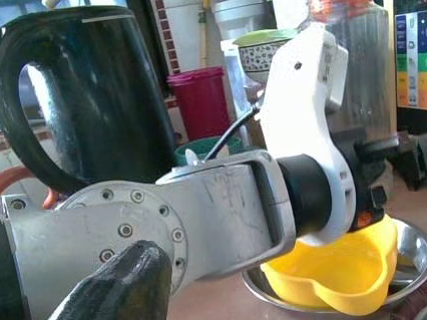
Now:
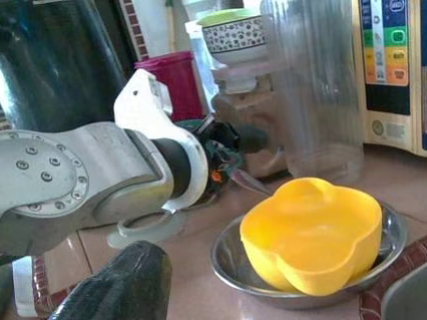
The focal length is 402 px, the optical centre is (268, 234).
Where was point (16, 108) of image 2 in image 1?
[58, 119]
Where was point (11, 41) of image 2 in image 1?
[59, 57]
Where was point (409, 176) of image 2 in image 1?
out of view
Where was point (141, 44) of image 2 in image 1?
[173, 59]
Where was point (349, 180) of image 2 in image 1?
hidden
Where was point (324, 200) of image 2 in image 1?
hidden
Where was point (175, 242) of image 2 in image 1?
hidden
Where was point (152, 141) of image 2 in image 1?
moved
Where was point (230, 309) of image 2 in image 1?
out of view
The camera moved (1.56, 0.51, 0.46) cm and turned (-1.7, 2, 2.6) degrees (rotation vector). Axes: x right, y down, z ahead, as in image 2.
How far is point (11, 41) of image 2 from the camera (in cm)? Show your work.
In image 1: (59, 57)
Lens distortion: small
Corrected for the turn = (59, 57) rotated by (1.7, -2, -2.6) degrees = (29, 49)
Disparity in x = 29 − 11 = 18 px
Pixels from centre = 29 − 268 = -239 px
Depth = (focal length × move right − pixels from centre × move ahead) ÷ disparity = (402 × 1.56 − (-239) × 0.46) ÷ 18 = (627.12 − (-109.94)) ÷ 18 = 737.06 ÷ 18 = 40.9 cm
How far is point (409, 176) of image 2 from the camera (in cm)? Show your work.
In image 1: out of view, so can't triangulate
Estimated depth ≈ 47.5 cm
